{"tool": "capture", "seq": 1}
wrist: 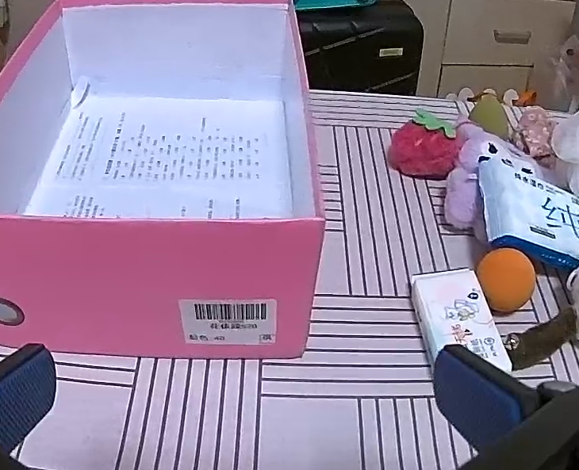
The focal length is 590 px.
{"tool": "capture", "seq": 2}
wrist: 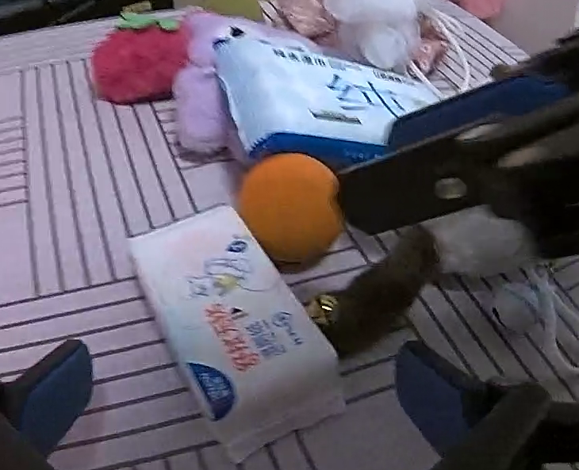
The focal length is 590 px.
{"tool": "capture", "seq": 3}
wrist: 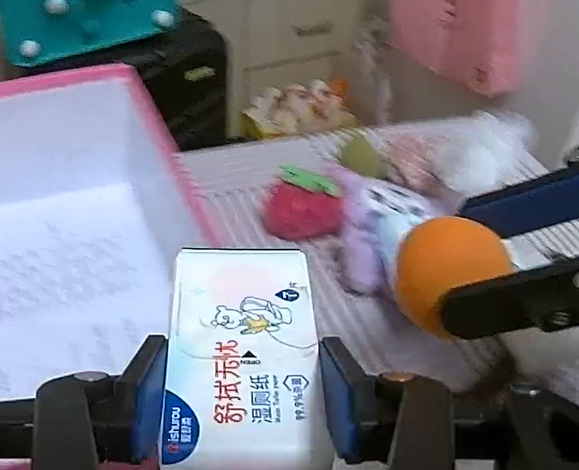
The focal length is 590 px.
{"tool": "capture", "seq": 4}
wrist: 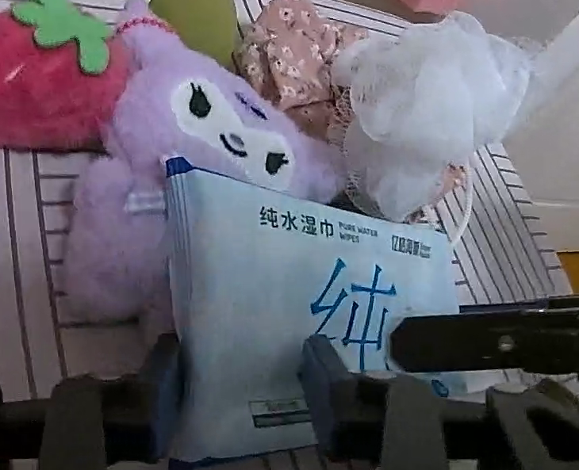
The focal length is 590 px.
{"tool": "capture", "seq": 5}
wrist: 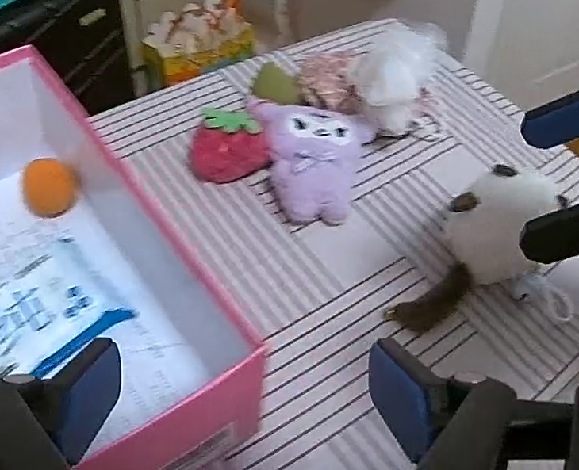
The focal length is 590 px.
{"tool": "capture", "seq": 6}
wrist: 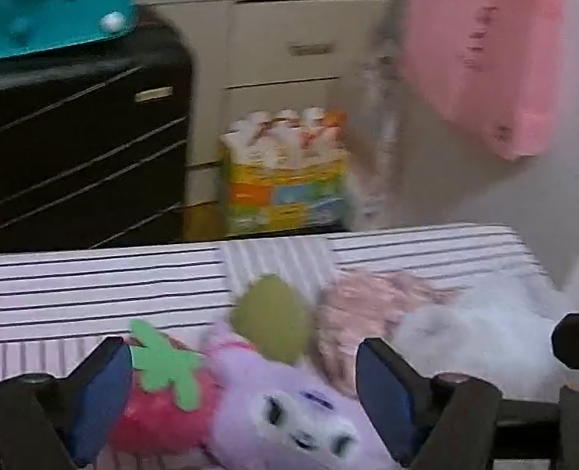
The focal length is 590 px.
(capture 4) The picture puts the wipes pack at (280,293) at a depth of 16.0 cm.
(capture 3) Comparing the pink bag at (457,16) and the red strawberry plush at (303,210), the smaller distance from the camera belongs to the red strawberry plush.
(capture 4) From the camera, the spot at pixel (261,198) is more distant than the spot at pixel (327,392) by 4.2 cm.
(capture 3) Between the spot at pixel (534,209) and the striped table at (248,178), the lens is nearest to the spot at pixel (534,209).
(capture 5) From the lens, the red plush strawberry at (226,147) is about 42.5 cm away.
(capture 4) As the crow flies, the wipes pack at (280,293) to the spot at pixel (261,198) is 2.6 cm.
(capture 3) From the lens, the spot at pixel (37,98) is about 38.5 cm away.
